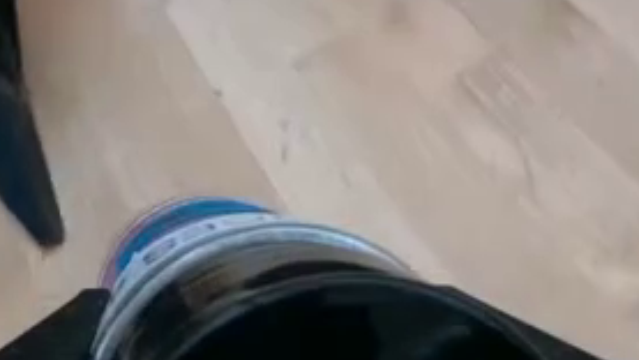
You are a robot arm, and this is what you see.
Q1. What depth would a depth sensor at the camera report for the spot at x=171, y=100 in centimetres?
A1. 45.4 cm.

Q2. What depth would a depth sensor at the camera report for the spot at x=213, y=77 in centimetres?
A2. 45.7 cm.

Q3. What depth would a depth sensor at the camera report for the spot at x=453, y=248 in centimetres?
A3. 36.6 cm.

Q4. What depth would a depth sensor at the camera report for the spot at x=501, y=248 in centimetres?
A4. 36.2 cm.

Q5. What depth would a depth sensor at the camera report for the spot at x=130, y=326 in centimetres?
A5. 8.2 cm.

